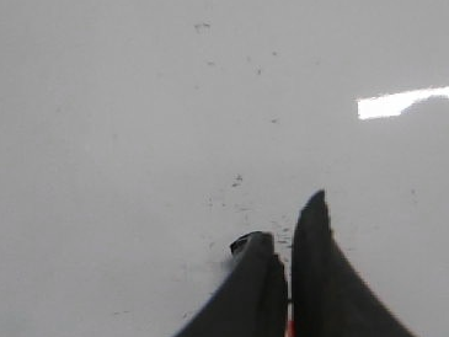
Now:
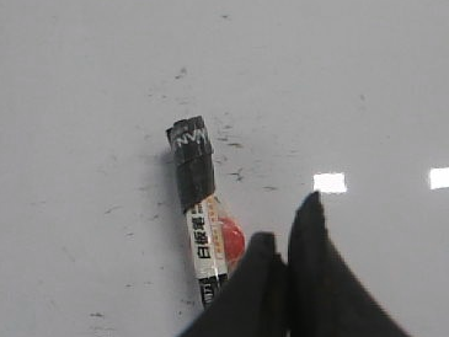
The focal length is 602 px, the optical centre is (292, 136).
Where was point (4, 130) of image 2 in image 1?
[83, 248]
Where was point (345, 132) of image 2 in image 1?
[398, 228]
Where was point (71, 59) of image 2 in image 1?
[135, 176]
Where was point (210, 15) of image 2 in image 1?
[260, 121]
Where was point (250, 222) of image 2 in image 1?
hidden
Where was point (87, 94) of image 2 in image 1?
[153, 208]
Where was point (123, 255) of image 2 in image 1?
out of view
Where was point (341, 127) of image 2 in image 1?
[394, 223]
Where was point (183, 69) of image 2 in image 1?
[239, 177]
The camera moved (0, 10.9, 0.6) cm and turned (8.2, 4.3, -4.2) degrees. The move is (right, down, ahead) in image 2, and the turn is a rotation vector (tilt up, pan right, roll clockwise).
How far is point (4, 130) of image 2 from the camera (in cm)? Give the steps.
In image 1: (83, 248)
Lens distortion: small
Corrected for the turn = (83, 248) rotated by (-8.2, -4.3, 4.2) degrees = (10, 326)
Shift in y = 326 - 130 = 196 px
Pixels from centre = 326 - 136 = 190 px
Depth = (focal length · move down - pixels from centre · move ahead) / shift = (602 · 10.9 - 190 · 0.6) / 196 = (6561.8 - 114) / 196 = 6447.8 / 196 = 32.9 cm
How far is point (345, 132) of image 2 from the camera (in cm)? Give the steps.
In image 1: (398, 228)
Lens distortion: small
Corrected for the turn = (398, 228) rotated by (-8.2, -4.3, 4.2) degrees = (344, 323)
Shift in y = 323 - 132 = 191 px
Pixels from centre = 323 - 136 = 187 px
Depth = (focal length · move down - pixels from centre · move ahead) / shift = (602 · 10.9 - 187 · 0.6) / 191 = (6561.8 - 112.2) / 191 = 6449.6 / 191 = 33.8 cm
